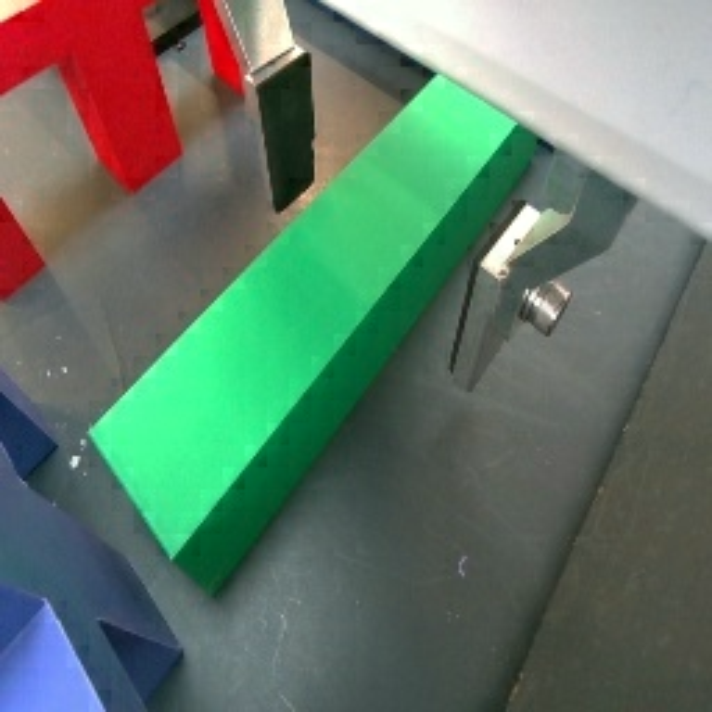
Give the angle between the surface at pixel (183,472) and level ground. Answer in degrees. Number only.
1
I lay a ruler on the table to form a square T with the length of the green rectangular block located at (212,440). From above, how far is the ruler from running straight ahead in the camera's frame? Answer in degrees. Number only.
48
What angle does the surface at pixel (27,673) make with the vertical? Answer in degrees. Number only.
86
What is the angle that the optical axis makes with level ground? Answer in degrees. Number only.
58
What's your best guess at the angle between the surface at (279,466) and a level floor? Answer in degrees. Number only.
90
